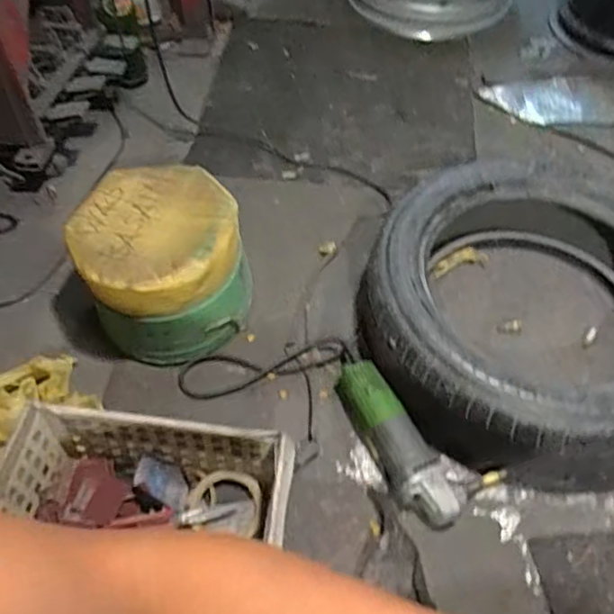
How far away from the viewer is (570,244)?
101.4 cm

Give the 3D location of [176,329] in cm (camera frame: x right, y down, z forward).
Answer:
(-19.3, 3.2, 87.4)

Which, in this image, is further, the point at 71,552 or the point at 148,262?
the point at 148,262

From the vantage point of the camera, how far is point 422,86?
1.485m

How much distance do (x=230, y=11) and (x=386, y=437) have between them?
147.5cm

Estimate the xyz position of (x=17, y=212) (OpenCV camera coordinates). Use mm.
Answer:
(-604, -198, 1240)

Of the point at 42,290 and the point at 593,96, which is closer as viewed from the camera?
the point at 42,290

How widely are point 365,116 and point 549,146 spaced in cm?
41.1

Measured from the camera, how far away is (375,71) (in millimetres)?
1548

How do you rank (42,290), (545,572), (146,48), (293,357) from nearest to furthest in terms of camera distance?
(545,572) < (293,357) < (42,290) < (146,48)

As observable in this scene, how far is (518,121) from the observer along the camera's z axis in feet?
4.433

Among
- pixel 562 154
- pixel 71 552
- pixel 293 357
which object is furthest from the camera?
pixel 562 154

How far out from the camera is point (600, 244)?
39.09 inches

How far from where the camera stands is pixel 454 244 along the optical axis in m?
1.066

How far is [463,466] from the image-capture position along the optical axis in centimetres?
82.4

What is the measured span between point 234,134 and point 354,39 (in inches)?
20.56

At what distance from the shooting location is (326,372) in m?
0.937

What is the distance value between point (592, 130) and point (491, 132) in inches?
8.51

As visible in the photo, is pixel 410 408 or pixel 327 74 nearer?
pixel 410 408

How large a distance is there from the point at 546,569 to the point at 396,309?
38.6cm

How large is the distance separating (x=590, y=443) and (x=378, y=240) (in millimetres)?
400

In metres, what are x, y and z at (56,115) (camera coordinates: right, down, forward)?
(-0.499, -0.381, 1.184)

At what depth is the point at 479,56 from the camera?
4.798 ft
